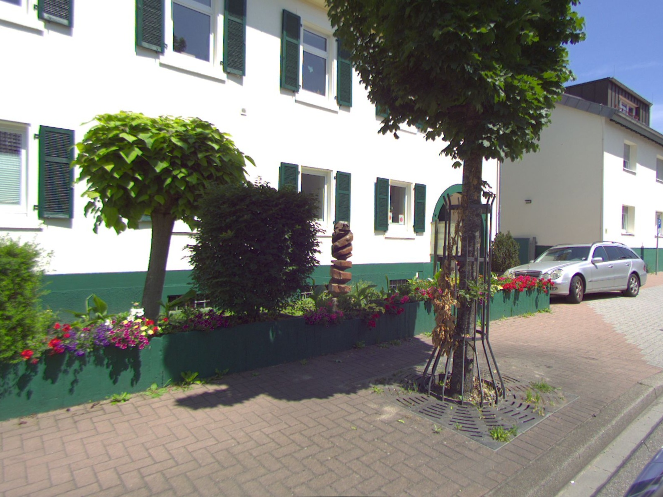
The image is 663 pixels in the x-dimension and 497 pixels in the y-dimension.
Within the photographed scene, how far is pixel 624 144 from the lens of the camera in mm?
17322

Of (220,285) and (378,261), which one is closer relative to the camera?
(220,285)

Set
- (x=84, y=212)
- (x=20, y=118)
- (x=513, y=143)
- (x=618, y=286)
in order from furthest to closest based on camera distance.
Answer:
1. (x=618, y=286)
2. (x=20, y=118)
3. (x=84, y=212)
4. (x=513, y=143)

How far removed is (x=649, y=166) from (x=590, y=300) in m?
14.0

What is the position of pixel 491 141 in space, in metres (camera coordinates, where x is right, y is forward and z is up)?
(1.30, 3.27, 0.83)

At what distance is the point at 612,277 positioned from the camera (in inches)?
408

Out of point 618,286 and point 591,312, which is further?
point 618,286

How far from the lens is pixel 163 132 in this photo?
17.1ft

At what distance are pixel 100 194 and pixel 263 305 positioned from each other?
3914 mm

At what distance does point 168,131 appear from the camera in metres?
5.16

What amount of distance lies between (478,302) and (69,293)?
7.15 meters

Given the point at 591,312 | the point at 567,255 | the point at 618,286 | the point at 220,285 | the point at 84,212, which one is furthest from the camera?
the point at 567,255

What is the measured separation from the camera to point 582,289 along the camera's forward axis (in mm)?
9588

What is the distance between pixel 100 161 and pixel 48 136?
3179 millimetres

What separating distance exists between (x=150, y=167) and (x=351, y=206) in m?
7.03

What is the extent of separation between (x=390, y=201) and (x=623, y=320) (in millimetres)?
8847

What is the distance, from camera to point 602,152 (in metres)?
16.4

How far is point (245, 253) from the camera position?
13.2ft

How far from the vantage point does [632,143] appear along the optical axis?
61.0 feet

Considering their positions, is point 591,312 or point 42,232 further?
point 591,312

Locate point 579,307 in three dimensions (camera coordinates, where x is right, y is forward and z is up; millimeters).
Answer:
(5262, 8588, -1220)

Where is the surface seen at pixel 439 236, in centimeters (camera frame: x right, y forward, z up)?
(252, 954, 27)

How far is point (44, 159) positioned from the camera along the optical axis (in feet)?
23.7
